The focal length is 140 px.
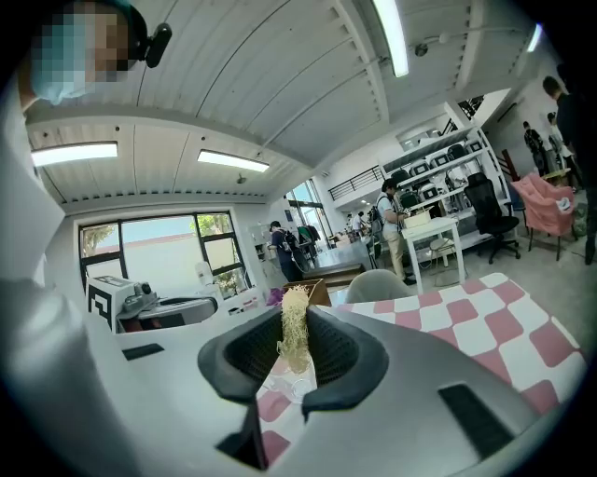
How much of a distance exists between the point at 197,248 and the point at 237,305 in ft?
5.226

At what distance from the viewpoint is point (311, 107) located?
167.4 centimetres

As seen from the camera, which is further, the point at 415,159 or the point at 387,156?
the point at 387,156

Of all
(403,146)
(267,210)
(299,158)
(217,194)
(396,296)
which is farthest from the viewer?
(403,146)

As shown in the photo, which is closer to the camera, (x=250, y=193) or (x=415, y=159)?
(x=415, y=159)

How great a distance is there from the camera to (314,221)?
5772 millimetres

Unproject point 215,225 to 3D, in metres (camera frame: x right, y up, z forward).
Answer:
(-2.112, 0.273, 3.384)

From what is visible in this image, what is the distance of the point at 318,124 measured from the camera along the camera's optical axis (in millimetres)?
2074

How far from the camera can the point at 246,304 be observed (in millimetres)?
2892

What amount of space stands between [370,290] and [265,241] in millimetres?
3003

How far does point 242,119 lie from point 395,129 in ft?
9.496

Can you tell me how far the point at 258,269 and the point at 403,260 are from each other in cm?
309.2

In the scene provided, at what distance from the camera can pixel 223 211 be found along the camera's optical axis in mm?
3625

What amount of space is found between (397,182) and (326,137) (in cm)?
163.5

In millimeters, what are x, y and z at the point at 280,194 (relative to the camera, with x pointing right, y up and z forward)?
(-490, 1243, 4041)

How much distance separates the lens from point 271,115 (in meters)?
1.641

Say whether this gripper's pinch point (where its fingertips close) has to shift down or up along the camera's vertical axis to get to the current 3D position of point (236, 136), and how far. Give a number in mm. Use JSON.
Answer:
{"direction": "up", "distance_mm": 1451}

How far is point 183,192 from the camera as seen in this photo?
252.4 centimetres

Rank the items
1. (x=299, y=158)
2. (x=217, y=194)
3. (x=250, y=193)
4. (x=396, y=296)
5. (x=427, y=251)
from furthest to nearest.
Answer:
(x=250, y=193) > (x=217, y=194) > (x=299, y=158) > (x=427, y=251) > (x=396, y=296)

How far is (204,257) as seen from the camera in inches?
115.49

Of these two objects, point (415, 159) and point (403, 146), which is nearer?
point (415, 159)

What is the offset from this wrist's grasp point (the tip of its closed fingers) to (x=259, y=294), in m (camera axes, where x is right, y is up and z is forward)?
(-0.886, -1.357, 3.086)

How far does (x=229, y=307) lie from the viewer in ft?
8.414

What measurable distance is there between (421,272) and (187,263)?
442.9cm

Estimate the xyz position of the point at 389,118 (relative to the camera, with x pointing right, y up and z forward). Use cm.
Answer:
(186.0, 237.1, 203.6)

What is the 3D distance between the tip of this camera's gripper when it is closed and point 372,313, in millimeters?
386

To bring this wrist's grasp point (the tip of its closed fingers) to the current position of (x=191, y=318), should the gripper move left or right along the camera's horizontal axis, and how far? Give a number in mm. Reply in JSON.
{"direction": "left", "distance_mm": 140}
